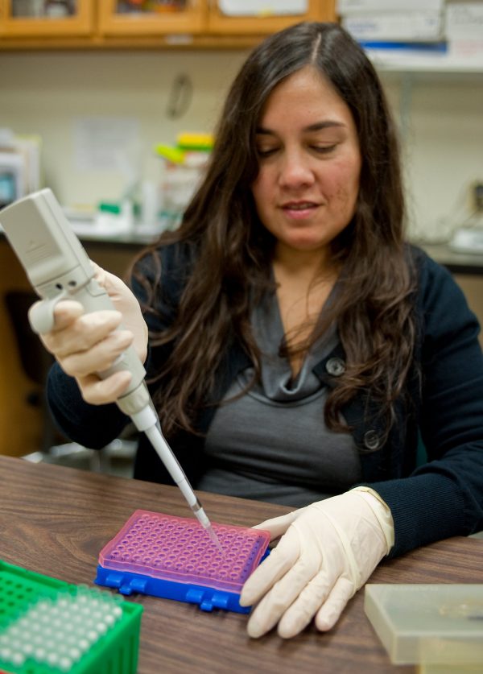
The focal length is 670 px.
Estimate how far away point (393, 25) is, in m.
2.098
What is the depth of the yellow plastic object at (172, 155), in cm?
238.7
